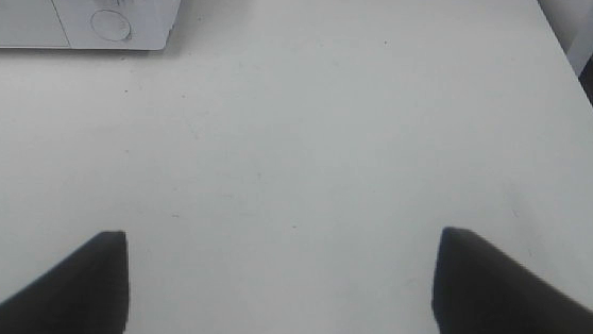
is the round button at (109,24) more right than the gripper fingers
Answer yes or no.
no
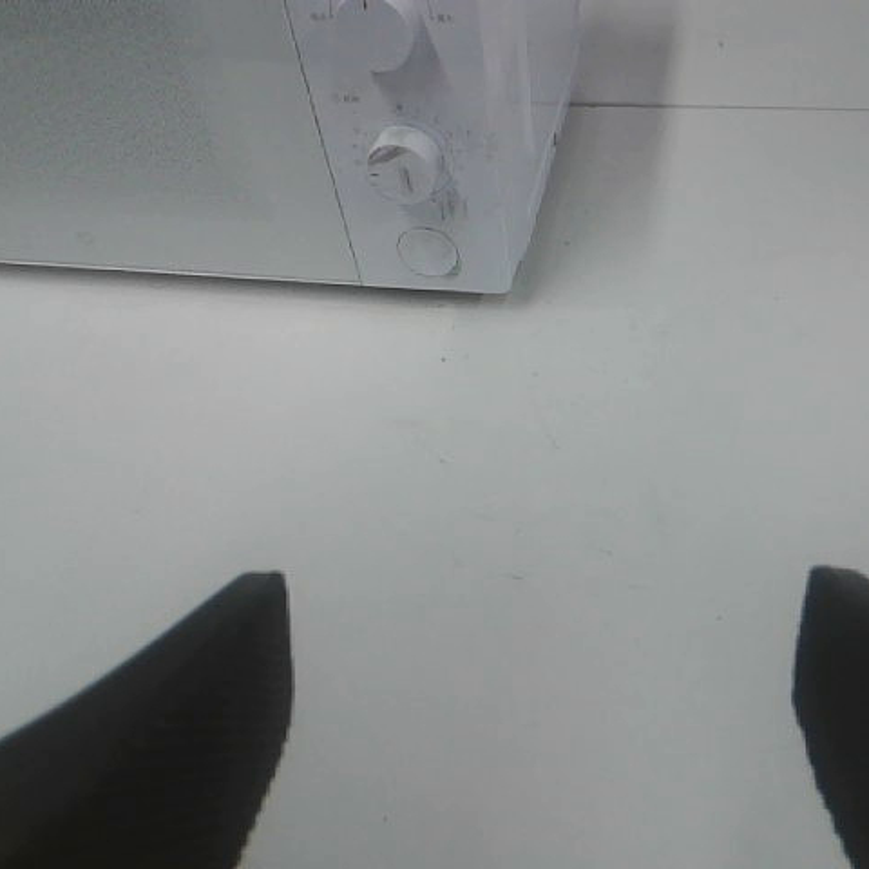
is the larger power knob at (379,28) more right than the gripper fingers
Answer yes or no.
no
